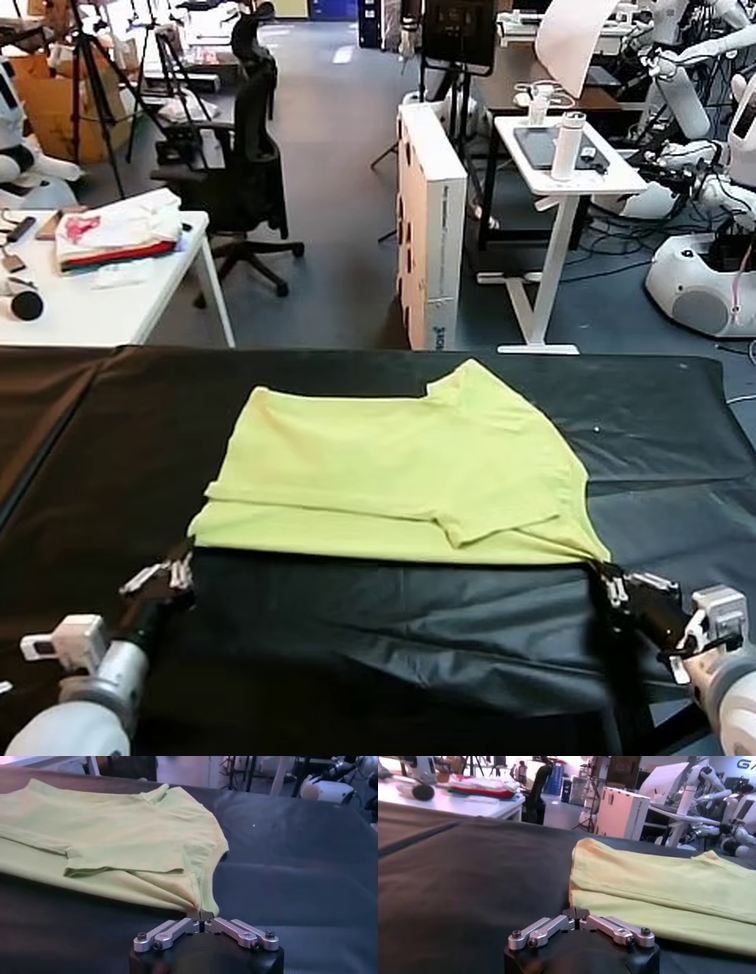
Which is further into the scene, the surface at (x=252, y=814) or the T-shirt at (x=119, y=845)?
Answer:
the surface at (x=252, y=814)
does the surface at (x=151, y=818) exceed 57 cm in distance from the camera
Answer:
no
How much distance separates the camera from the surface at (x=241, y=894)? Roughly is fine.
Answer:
27 cm
